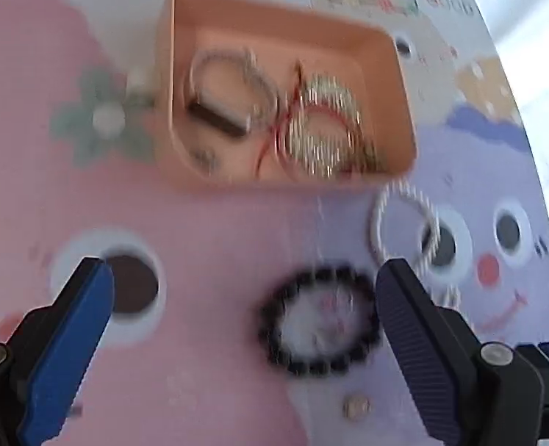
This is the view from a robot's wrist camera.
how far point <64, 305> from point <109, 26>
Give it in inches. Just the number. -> 10.0
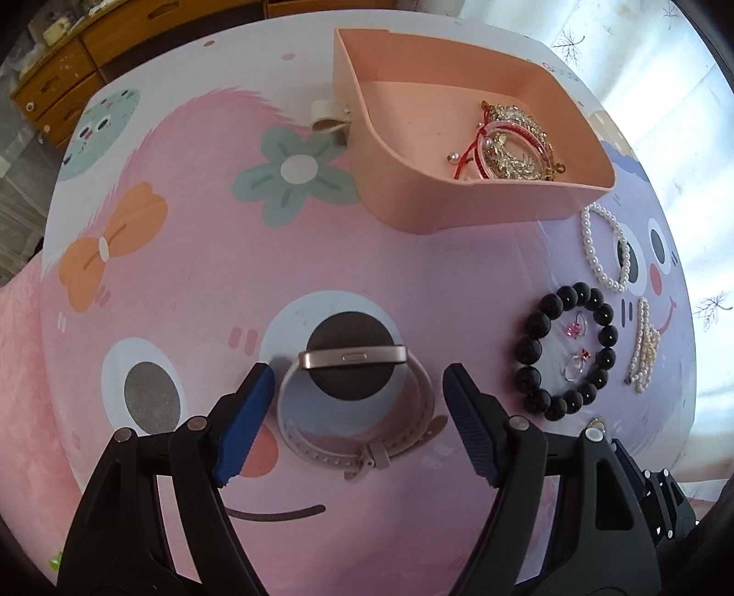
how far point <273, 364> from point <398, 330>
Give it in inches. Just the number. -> 2.4
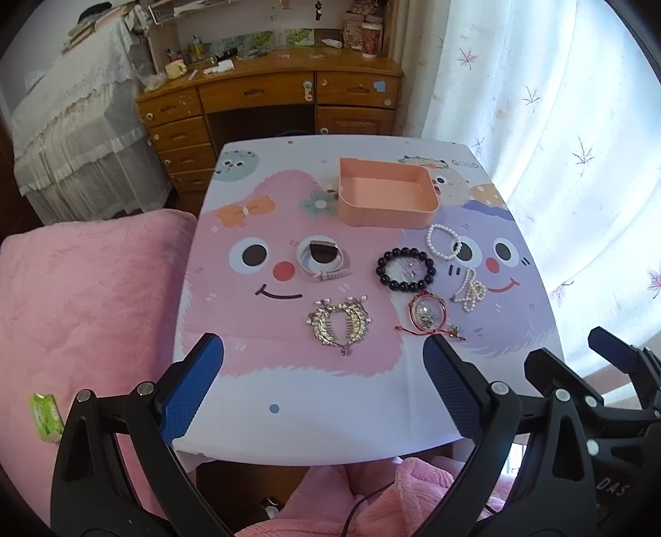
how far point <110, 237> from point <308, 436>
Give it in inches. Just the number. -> 30.2
